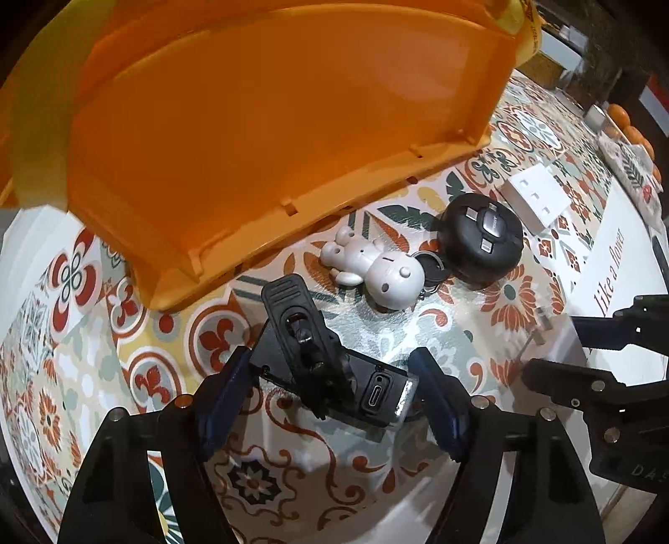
distance from camera to pixel (366,102):
93 mm
distance from camera to pixel (171,344):
122 mm
distance from camera to pixel (444,438):
69 mm
distance from camera to pixel (409,424):
110 mm
distance from camera to pixel (323,396):
87 mm
distance from camera to pixel (391,368):
100 mm
pixel (266,156) depth:
95 mm
estimated 3D distance, pixel (266,156) to pixel (323,396):
97 mm
